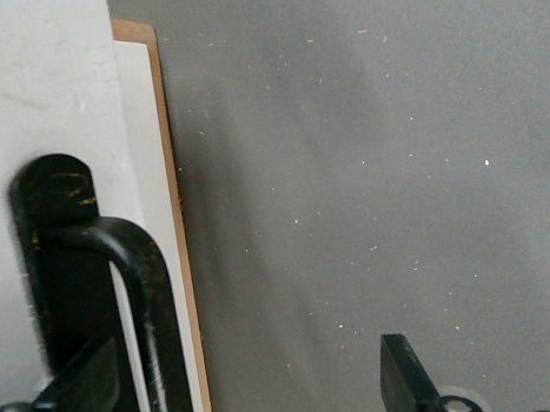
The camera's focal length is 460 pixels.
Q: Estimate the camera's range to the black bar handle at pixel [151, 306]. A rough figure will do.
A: 109 mm
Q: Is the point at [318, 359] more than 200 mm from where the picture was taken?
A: Yes
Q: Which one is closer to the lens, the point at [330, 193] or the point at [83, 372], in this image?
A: The point at [83, 372]
